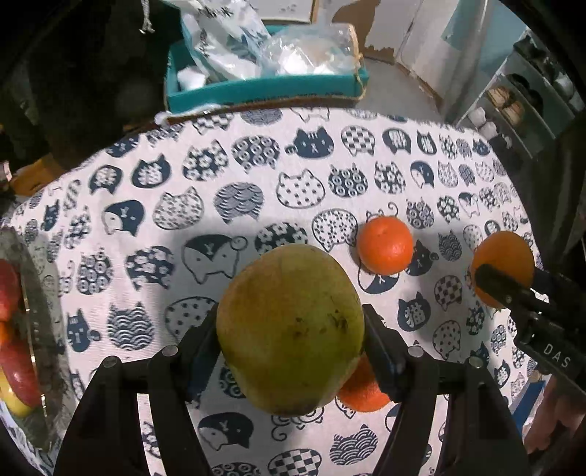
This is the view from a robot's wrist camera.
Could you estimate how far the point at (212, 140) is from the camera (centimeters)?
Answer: Depth: 17.5 cm.
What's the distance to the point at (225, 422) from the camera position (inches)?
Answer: It's about 4.6 in away.
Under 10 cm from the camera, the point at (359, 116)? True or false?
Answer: False.
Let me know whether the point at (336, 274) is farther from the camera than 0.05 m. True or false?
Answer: True.
